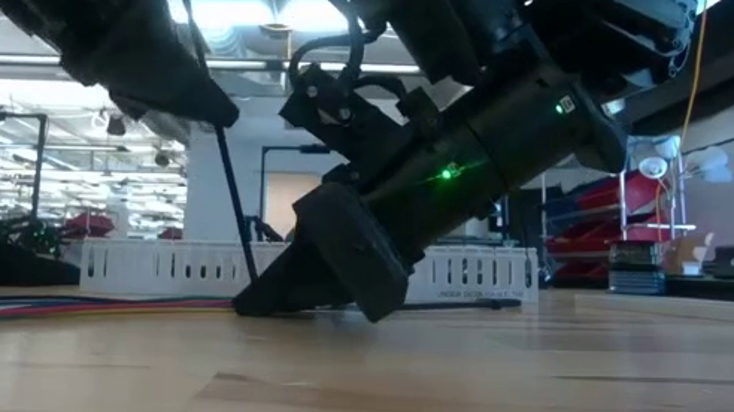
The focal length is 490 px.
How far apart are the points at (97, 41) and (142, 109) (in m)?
0.124
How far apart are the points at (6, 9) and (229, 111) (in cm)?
13.5
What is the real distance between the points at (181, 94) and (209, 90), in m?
0.016
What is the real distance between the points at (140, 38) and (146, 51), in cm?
0.8
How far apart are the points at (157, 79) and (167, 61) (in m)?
0.013
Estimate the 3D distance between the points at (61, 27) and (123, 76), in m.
0.041
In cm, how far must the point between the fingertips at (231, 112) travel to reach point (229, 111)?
0.5
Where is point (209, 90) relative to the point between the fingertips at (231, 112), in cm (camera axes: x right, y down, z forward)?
-1.1, -1.1, -0.9
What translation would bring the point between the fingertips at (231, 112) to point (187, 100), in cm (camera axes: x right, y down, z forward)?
-2.3, -0.4, -1.2
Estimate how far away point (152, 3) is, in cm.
26.1
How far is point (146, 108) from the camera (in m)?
0.368
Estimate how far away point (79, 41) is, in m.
0.286
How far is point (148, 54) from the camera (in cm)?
27.1
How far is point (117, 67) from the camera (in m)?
0.260
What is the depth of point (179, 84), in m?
0.272
